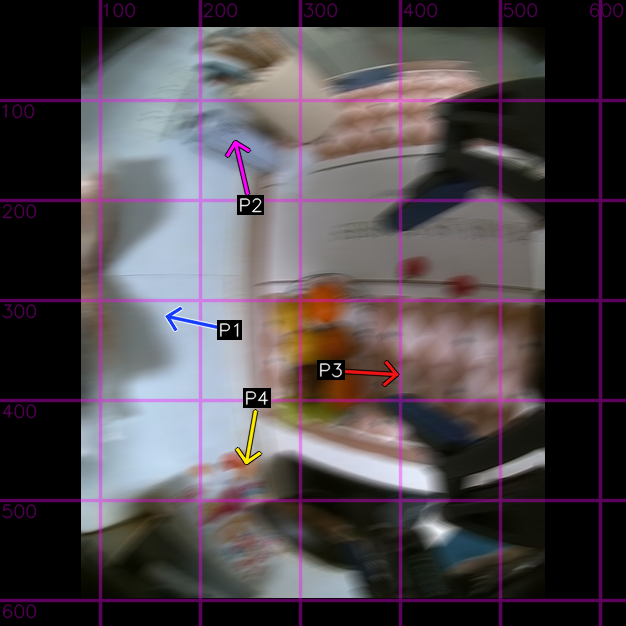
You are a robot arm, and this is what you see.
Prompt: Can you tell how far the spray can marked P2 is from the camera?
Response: Estimated at 296 mm.

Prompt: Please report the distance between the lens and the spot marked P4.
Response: The spot marked P4 sits about 473 mm away.

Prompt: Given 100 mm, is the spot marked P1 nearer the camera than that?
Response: Nope.

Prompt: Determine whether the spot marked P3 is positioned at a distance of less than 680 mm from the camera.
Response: Yep.

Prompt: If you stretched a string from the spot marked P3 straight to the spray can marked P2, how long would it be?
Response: I'd say 514 mm.

